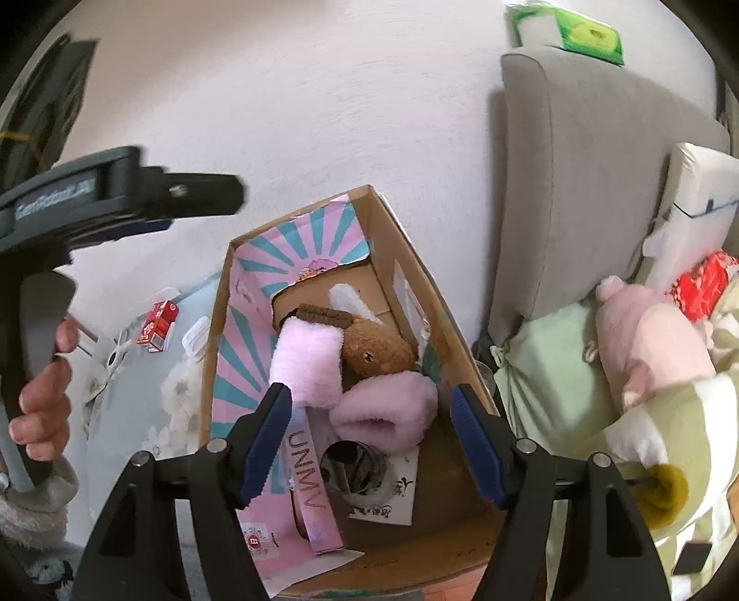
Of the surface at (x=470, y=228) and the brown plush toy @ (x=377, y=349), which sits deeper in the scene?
The surface at (x=470, y=228)
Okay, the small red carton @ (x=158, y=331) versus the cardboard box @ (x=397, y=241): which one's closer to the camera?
The cardboard box
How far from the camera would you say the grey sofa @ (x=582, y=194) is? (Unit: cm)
27.3 cm
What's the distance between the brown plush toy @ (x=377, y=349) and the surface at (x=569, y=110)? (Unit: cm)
33.0 cm
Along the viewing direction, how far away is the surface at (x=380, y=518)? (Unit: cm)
16.0 cm
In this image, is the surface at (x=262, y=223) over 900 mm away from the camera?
No
